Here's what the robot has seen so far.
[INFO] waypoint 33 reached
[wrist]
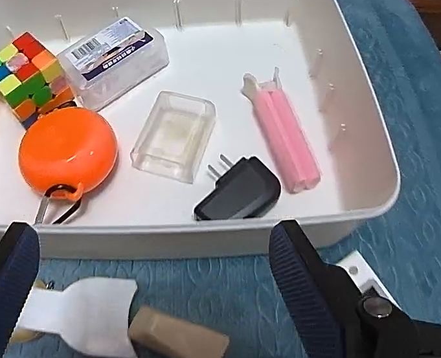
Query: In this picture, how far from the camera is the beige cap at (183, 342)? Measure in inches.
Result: 8.6
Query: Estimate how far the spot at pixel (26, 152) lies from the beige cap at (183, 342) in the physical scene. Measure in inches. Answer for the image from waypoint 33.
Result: 6.9
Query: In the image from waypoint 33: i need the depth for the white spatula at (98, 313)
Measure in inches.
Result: 9.5
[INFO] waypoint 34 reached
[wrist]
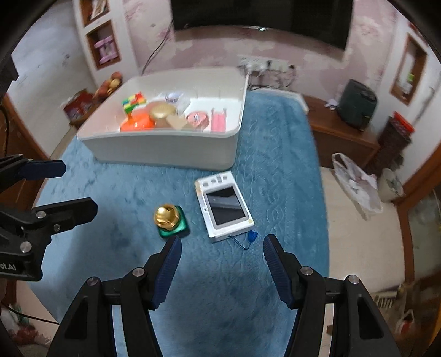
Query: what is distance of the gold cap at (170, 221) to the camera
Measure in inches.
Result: 7.3
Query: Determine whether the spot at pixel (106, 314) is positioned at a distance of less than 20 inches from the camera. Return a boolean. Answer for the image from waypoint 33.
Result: true
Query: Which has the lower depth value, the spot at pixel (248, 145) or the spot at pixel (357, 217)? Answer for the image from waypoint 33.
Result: spot at pixel (357, 217)
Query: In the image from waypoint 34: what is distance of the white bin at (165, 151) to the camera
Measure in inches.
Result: 9.4
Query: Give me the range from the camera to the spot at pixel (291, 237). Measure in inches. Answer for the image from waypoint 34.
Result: 8.3
